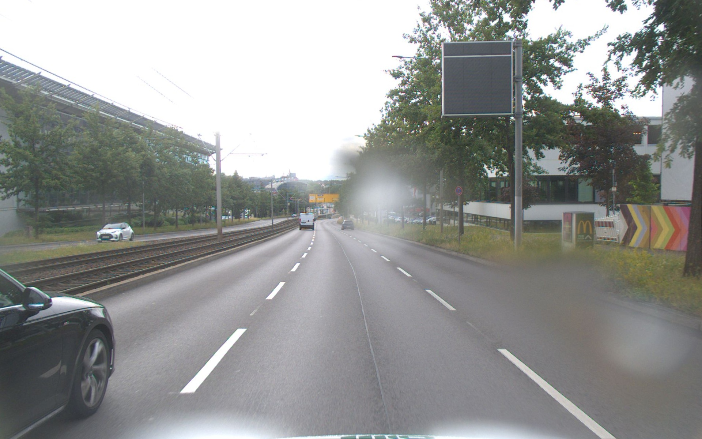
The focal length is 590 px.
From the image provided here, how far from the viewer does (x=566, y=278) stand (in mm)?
13994

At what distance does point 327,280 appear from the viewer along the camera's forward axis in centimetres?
1451

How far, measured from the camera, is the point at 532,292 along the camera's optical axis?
41.2 feet

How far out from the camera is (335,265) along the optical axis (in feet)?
62.9

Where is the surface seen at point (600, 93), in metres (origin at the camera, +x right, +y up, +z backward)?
(14.16, 6.79, -34.27)

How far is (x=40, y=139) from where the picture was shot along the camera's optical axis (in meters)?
46.5

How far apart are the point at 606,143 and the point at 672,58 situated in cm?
2244

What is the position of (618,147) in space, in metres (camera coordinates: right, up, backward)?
(14.56, 3.63, -32.80)

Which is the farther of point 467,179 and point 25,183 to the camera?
point 25,183

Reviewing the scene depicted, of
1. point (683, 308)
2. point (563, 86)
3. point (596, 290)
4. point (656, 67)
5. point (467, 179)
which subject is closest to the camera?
point (683, 308)

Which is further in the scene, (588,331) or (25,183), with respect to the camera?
(25,183)

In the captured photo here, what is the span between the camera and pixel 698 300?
367 inches

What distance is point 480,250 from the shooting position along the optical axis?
23325 millimetres

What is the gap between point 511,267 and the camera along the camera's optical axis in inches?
711

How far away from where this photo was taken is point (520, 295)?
12053 mm

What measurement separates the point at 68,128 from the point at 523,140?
127ft

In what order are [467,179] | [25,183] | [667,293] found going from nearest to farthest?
[667,293] → [467,179] → [25,183]

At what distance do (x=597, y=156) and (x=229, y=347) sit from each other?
29.5 metres

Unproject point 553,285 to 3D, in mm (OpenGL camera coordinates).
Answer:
(4679, -1574, -14069)

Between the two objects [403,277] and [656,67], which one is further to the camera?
[403,277]

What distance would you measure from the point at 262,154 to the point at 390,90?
1407 cm

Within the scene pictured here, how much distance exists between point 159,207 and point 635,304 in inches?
2932

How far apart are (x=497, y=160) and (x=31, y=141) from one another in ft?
121
